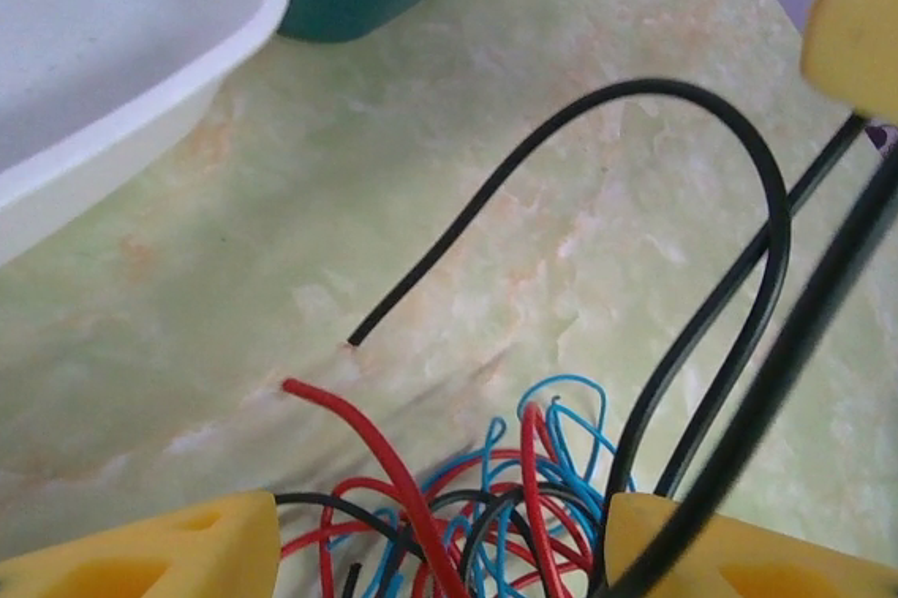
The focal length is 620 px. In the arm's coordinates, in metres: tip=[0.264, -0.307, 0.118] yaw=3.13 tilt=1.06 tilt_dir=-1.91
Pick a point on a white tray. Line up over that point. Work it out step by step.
White tray: at (89, 30)
Where the gripper would land: (263, 533)
Error right in the picture ≈ -0.081 m
Error up in the picture ≈ 0.146 m
Picture right, in the arm's axes = (cos(yaw), sin(yaw)) = (cos(3.13), sin(3.13)) = (-1.000, 0.012)
Picture up, in the arm's axes = (-sin(yaw), cos(yaw)) = (-0.012, -1.000)
Move = error right × picture right + error up × picture up = -0.081 × (-1.000, 0.012) + 0.146 × (-0.012, -1.000) = (0.079, -0.147) m
Target = tip + move = (0.264, -0.307) + (0.079, -0.147) = (0.343, -0.454) m
Length of the move = √(0.079² + (-0.147)²) = 0.167 m
Already lined up (within 0.02 m)? 0.167 ≥ 0.02, so no
